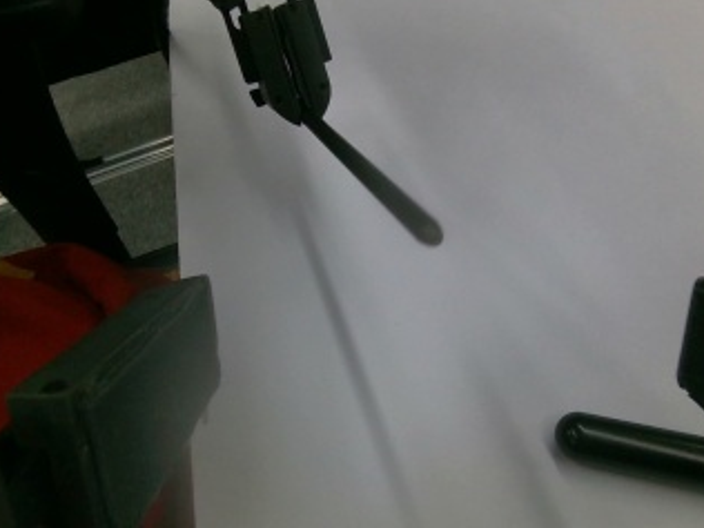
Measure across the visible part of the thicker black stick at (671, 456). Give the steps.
Physical size ≈ 1.3 cm
Endpoints: (668, 475), (677, 434)
Apparent size = √((677 − 668)² + (475 − 434)²) = 42 px
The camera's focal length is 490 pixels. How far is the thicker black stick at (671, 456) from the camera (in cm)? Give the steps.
Depth = focal length × physical size / apparent size = 490 × 1.3 / 42 = 15.2 cm
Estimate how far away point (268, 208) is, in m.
0.252
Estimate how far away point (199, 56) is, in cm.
33.7
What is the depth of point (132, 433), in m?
0.064
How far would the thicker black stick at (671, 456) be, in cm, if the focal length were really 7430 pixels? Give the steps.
Depth = focal length × physical size / apparent size = 7430 × 1.3 / 42 = 230.0 cm
